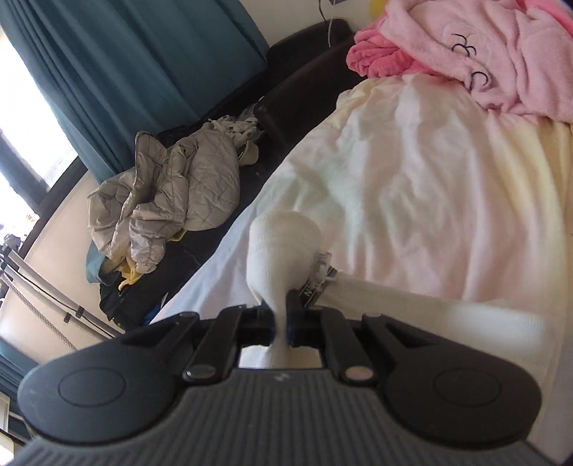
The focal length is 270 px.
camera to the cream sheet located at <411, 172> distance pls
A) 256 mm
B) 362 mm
A) 256 mm

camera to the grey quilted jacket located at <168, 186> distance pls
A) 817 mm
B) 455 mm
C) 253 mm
A) 817 mm

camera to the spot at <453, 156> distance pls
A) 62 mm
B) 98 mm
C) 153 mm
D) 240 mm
D) 240 mm

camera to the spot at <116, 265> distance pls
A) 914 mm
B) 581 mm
A) 914 mm

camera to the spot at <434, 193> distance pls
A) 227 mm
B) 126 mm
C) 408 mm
A) 227 mm

